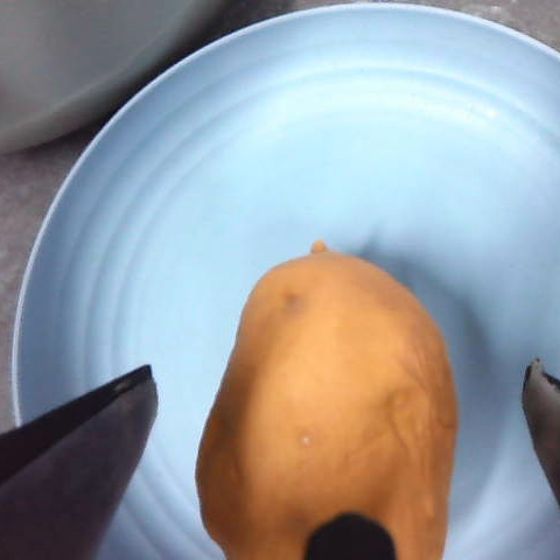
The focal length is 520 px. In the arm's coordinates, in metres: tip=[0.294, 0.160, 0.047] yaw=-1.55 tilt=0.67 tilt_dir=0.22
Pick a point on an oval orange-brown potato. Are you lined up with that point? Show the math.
Oval orange-brown potato: at (333, 386)
Where the gripper would land, going straight down: (341, 379)
Error right in the picture ~ 0.002 m
Error up in the picture ~ -0.003 m
Picture right, in the arm's axes = (cos(yaw), sin(yaw)) = (cos(-1.55), sin(-1.55)) = (0.021, -1.000)
Picture up, in the arm's axes = (-sin(yaw), cos(yaw)) = (1.000, 0.021)
Move = error right * picture right + error up * picture up = 0.002 * (0.021, -1.000) + (-0.003) * (1.000, 0.021) = (-0.003, -0.002) m
Goal = tip + move = (0.294, 0.160) + (-0.003, -0.002) = (0.291, 0.158) m
Distance to move = sqrt((-0.003)**2 + (-0.002)**2) = 0.004 m
Lined up (within 0.02 m)? 0.004 < 0.02, so yes
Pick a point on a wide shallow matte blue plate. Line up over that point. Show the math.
Wide shallow matte blue plate: at (344, 140)
Where the gripper would land, going straight down: (341, 379)
Error right in the picture ~ -0.003 m
Error up in the picture ~ 0.085 m
Picture right, in the arm's axes = (cos(yaw), sin(yaw)) = (cos(-1.55), sin(-1.55)) = (0.021, -1.000)
Picture up, in the arm's axes = (-sin(yaw), cos(yaw)) = (1.000, 0.021)
Move = error right * picture right + error up * picture up = -0.003 * (0.021, -1.000) + 0.085 * (1.000, 0.021) = (0.085, 0.005) m
Goal = tip + move = (0.294, 0.160) + (0.085, 0.005) = (0.379, 0.165) m
Distance to move = sqrt(0.085**2 + 0.005**2) = 0.085 m
Lined up before the move (within 0.02 m)? 0.085 >= 0.02, so no
